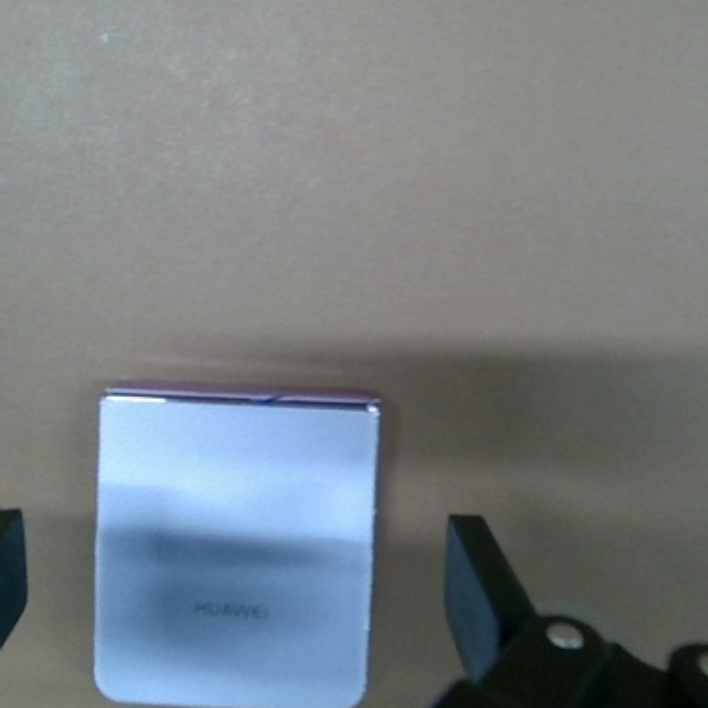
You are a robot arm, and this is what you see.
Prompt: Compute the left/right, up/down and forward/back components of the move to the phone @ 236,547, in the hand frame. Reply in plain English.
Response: The end effector reaches the phone @ 236,547 with its fingertips after moving 0.3 cm to the left, 1.4 cm down and 2.0 cm forward.

